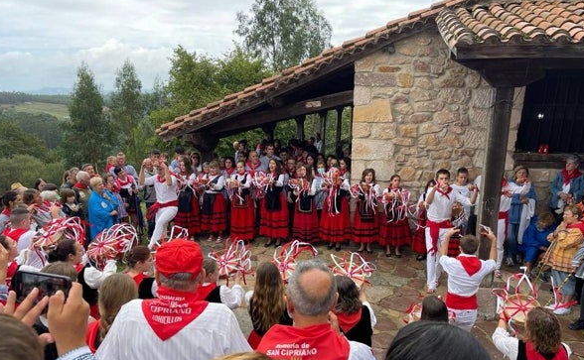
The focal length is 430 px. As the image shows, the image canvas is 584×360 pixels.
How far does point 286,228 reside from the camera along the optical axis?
313 inches

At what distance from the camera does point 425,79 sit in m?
7.28

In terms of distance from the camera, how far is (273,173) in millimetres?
7680

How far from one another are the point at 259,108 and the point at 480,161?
4286 millimetres

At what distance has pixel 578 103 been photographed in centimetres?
711

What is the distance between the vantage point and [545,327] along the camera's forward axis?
110 inches

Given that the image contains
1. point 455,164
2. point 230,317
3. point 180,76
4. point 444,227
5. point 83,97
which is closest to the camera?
point 230,317

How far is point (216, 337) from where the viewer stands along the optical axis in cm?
215

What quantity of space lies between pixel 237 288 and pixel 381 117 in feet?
16.1

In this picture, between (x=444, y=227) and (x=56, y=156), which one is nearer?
(x=444, y=227)

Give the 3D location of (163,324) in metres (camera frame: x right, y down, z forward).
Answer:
(-0.65, 0.73, 2.16)

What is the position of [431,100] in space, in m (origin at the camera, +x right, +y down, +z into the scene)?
(2.38, -1.36, 7.35)

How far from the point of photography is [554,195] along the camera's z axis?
6.91 meters

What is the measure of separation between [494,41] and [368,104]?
2760 millimetres

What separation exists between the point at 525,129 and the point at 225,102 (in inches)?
210

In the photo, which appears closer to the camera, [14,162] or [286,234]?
[286,234]

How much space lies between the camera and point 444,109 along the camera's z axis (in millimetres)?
7356

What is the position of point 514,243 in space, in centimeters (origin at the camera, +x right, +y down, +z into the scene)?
(366, 104, 708)

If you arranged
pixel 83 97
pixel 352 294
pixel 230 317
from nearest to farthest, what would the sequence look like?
1. pixel 230 317
2. pixel 352 294
3. pixel 83 97

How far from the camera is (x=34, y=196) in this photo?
18.8ft

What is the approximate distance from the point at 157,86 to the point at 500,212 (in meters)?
42.6

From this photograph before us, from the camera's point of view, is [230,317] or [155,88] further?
[155,88]

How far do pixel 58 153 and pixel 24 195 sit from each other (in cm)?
4361
